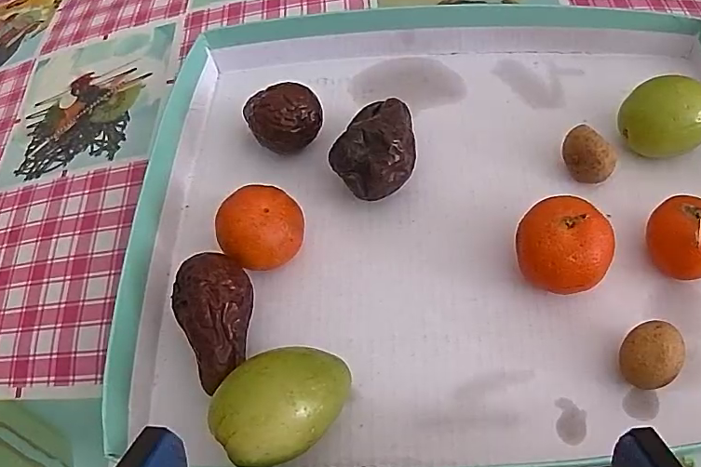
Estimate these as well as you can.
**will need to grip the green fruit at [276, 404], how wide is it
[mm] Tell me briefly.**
About 50 mm across.

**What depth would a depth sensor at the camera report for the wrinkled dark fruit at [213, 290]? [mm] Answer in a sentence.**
The depth is 205 mm.

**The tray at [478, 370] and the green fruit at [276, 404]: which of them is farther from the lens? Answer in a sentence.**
The tray sits farther back.

